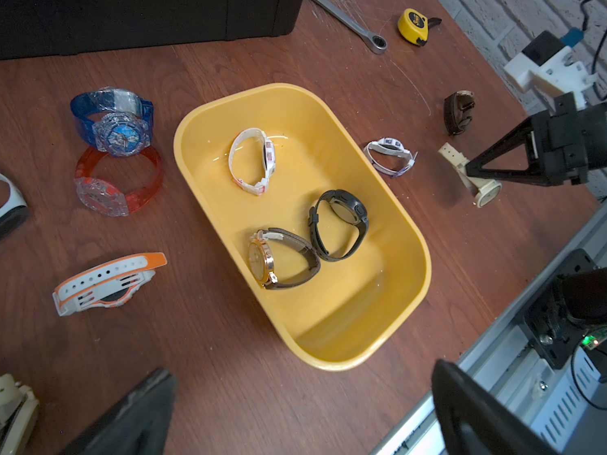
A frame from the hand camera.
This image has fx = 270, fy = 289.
Test item: indicate whether the white-and-orange watch @ (105, 286) is located left or right of the gripper.
Left
From the wrist camera, does the blue watch @ (121, 134) show up left or right of the gripper?
Left
Relative to my fingertips, how far to the side is the black watch @ (349, 208)?
Right: 43 mm
vertical distance from gripper axis to the blue watch @ (121, 134) (end-effector frame)?
Up: 40 mm
How far forward until the jaws are level with the blue watch @ (121, 134)?
178 mm
Tool tip moves 300 mm along its heading. Still short of the black watch @ (349, 208) afterwards? Reply YES or NO.
NO
